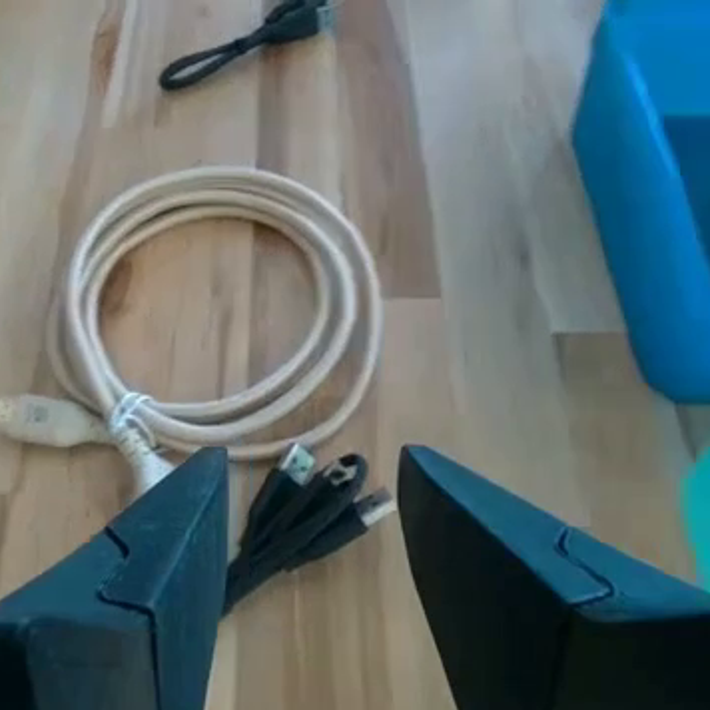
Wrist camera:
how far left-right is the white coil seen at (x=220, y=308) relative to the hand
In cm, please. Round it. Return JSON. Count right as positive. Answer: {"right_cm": -3}
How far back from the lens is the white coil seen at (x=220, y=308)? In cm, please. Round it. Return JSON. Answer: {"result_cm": 30}
